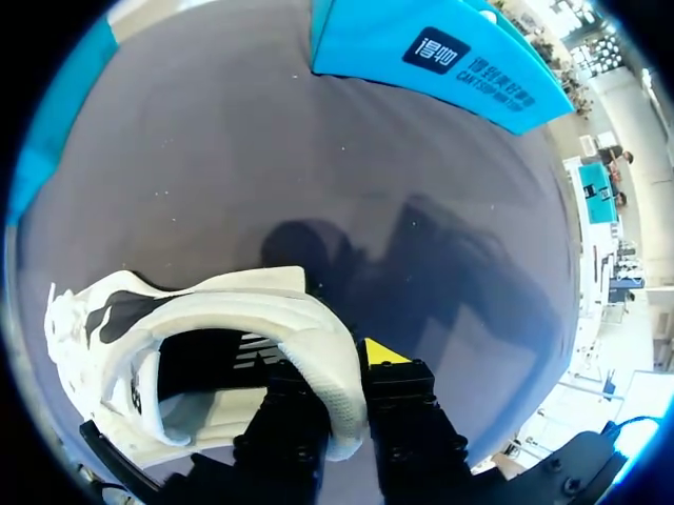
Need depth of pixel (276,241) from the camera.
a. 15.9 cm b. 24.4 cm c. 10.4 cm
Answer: a
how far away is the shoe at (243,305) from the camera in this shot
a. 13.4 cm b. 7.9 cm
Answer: b
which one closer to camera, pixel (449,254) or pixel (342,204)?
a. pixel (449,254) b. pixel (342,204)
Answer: b
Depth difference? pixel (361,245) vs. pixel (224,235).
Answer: 3.1 cm
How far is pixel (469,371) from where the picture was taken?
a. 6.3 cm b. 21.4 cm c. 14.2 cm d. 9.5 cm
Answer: b
